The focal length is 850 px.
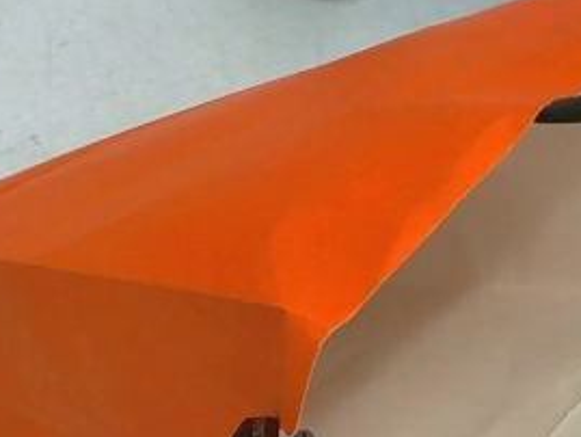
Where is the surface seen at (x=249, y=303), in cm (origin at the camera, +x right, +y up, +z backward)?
(-0.7, -1.4, -14.1)

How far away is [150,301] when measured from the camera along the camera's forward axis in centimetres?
16.5

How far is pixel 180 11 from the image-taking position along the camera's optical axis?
1.635 ft

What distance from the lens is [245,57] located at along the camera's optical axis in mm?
503

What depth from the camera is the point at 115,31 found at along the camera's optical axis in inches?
18.72

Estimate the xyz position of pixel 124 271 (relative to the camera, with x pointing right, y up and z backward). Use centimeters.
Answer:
(-3.4, -1.1, -17.3)

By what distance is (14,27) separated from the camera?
451 millimetres

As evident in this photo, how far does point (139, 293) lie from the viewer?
0.548 feet

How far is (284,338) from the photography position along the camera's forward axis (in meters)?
0.136

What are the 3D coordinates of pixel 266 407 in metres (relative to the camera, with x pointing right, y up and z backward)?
(-0.004, -0.033, -0.147)

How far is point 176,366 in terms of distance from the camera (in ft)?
0.545

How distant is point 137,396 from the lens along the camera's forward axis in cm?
18.4
